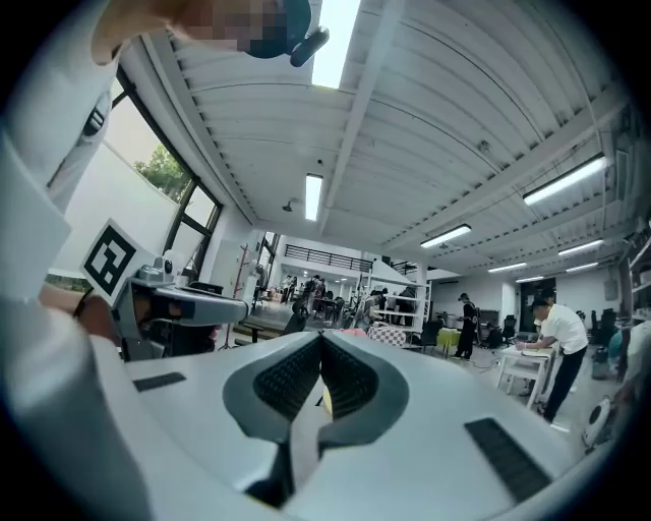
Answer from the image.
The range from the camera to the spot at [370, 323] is 2.79 m.
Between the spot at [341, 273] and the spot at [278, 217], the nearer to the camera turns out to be the spot at [278, 217].
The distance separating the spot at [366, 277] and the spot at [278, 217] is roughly 2.83 m.
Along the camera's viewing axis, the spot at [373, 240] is 4.28 m out.
